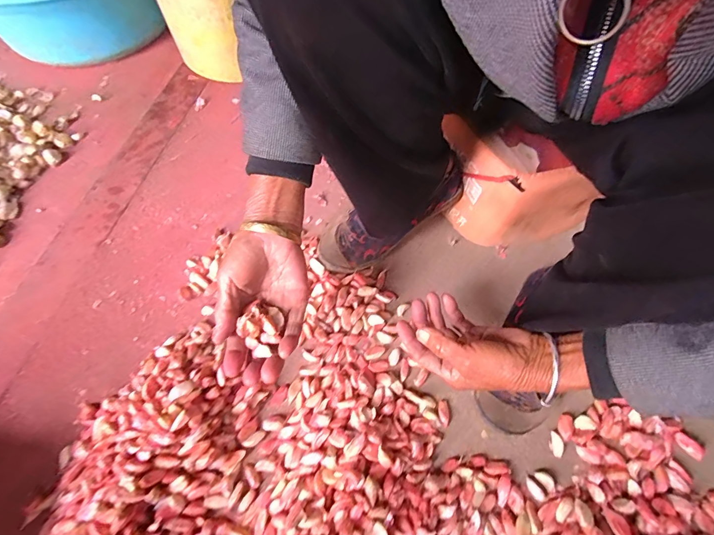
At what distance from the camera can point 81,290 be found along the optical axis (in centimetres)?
50.7

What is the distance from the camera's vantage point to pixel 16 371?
46.1 centimetres

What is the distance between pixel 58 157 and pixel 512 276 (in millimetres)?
752

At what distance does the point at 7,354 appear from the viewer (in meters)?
0.468

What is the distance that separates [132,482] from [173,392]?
8.3 cm

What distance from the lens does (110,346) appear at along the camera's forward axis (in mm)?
473

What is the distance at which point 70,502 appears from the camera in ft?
1.200

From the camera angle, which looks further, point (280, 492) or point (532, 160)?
point (532, 160)

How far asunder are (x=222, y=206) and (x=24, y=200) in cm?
30.2

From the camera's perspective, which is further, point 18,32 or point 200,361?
point 18,32

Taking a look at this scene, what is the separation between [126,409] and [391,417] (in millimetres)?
287

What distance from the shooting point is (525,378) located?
1.033ft

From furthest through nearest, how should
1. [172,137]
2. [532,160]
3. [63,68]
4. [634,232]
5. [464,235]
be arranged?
[63,68] > [172,137] > [464,235] > [532,160] > [634,232]

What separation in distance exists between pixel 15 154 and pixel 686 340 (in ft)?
2.928

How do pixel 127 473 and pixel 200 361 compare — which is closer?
pixel 127 473

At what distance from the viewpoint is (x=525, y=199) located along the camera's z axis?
448 millimetres

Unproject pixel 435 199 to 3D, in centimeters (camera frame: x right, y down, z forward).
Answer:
(11.3, -9.7, 51.5)

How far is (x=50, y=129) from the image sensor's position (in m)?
0.645

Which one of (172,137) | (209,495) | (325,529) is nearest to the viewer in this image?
(325,529)

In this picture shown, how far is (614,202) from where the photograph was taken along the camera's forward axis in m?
0.213

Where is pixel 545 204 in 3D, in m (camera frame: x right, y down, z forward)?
(0.246, -0.082, 0.464)

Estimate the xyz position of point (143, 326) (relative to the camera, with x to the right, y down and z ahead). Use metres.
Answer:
(-0.274, 0.077, 0.484)

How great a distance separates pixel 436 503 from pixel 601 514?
0.582 feet
